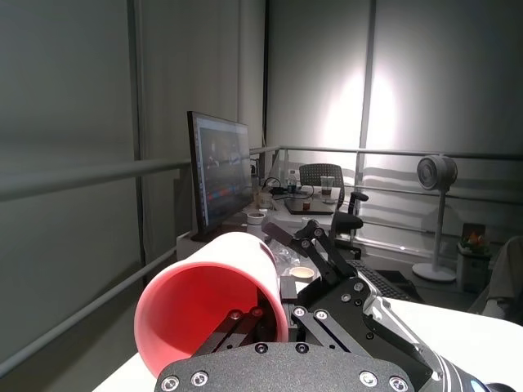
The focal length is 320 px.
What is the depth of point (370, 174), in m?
2.88
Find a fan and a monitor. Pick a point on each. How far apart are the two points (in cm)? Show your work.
Fan: pixel (436, 169), depth ≈ 225.3 cm
Monitor: pixel (221, 157), depth ≈ 112.5 cm
Gap across the image ≈ 139.4 cm
Depth gap = 225.3 - 112.5 = 112.8 cm
Distance = sqrt(gap across the image^2 + depth gap^2) = sqrt(139.4^2 + 112.8^2) = 179.3 cm
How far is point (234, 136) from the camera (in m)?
1.30
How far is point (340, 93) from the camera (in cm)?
283.8
